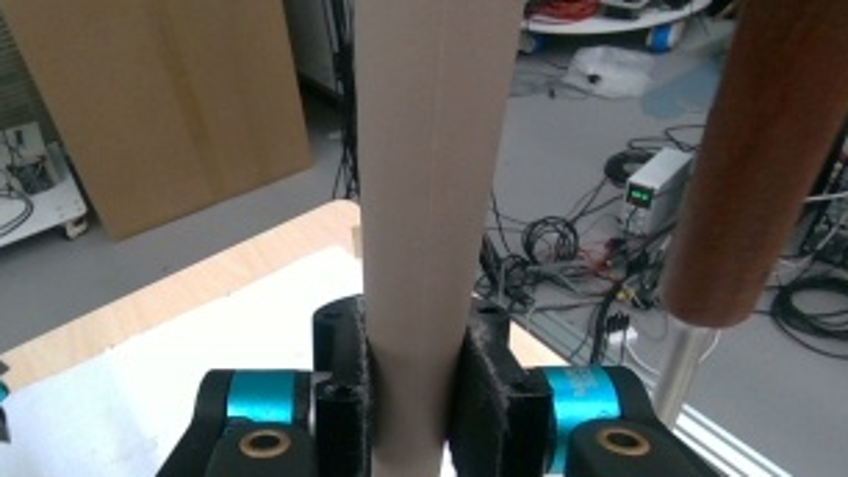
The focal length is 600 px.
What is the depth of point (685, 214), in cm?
10.6
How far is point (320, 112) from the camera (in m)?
2.420
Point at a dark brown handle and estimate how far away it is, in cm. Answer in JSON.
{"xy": [807, 31], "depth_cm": 7.7}
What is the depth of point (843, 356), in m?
1.244
